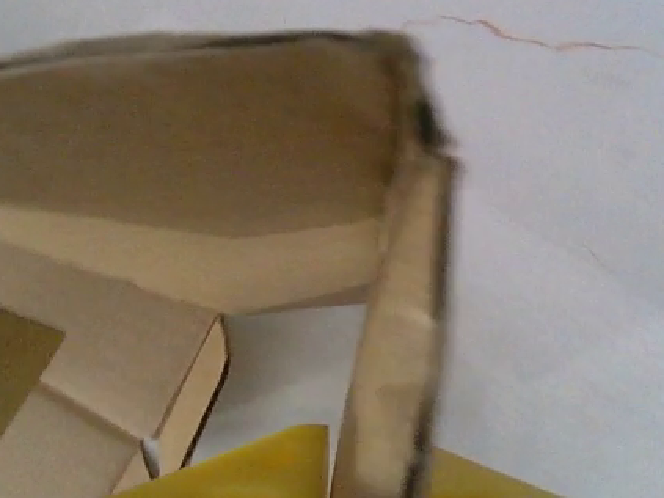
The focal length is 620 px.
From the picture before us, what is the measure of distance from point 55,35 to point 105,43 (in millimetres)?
20

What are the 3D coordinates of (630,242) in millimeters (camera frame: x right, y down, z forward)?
(91, -2, 188)

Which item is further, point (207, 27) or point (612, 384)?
point (207, 27)

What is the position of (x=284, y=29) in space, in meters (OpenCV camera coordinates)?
(-0.016, -0.075, 0.207)

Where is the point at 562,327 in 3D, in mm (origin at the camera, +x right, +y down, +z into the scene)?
(70, 24, 187)

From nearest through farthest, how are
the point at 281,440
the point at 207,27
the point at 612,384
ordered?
the point at 281,440, the point at 612,384, the point at 207,27

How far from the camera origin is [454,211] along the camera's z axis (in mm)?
192

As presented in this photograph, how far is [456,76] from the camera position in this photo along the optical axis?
0.20 meters

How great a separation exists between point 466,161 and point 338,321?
0.213ft

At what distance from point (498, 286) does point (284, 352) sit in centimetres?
7.0

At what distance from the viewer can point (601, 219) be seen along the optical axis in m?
0.19

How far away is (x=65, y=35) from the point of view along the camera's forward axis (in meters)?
0.22

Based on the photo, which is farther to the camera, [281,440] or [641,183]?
[641,183]

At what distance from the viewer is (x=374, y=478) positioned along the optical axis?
73mm

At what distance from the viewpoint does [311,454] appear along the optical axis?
0.08m

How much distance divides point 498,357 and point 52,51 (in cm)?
18.4

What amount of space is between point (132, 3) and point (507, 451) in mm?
194

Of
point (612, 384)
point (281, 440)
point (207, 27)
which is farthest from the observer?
point (207, 27)

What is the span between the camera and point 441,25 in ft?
0.66

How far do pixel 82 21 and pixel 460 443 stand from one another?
0.19 meters

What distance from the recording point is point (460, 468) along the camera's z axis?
7.6 centimetres

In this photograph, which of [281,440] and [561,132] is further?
[561,132]

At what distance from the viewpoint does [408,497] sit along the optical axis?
0.07 m
